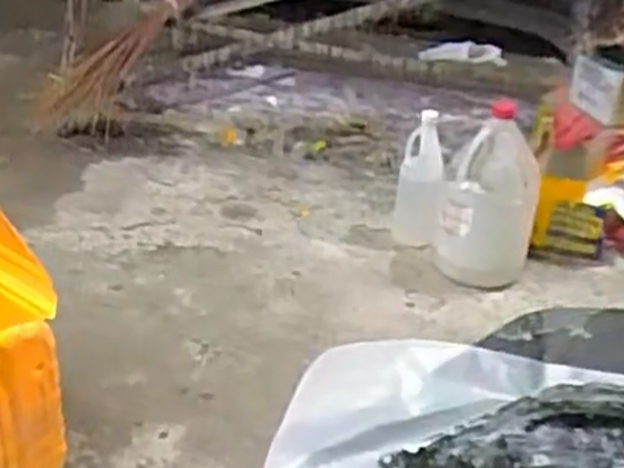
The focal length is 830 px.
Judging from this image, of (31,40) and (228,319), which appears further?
(31,40)

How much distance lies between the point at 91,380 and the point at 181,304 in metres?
0.23

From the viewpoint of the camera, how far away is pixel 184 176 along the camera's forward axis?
5.825 feet

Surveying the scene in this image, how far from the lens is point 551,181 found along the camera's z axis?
1.70m

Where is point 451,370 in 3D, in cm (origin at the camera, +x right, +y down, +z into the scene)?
(12.7, 12.4, 75.8)

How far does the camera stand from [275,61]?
8.328ft

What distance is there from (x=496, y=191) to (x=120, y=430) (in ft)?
2.46

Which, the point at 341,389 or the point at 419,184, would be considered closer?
the point at 341,389

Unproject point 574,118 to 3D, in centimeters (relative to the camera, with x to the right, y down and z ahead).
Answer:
(52.1, -23.0, 165.7)

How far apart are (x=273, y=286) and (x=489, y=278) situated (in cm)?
39.7

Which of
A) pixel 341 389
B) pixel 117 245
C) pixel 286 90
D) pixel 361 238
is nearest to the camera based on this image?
pixel 341 389

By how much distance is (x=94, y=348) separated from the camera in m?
1.25

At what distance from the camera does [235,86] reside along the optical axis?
2430 mm

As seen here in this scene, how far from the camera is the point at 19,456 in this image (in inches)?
35.61

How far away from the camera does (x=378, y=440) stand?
70.6 cm

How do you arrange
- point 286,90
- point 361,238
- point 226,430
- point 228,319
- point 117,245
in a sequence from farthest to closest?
point 286,90
point 361,238
point 117,245
point 228,319
point 226,430

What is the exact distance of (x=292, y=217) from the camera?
1.70 metres

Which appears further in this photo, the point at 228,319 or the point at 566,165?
the point at 566,165

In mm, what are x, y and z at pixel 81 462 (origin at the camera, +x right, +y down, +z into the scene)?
(-283, 280, 1024)

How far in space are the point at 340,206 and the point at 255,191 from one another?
0.19 meters

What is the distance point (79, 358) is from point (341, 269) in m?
0.53

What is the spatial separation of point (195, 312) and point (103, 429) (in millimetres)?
305

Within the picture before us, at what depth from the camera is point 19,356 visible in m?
0.85
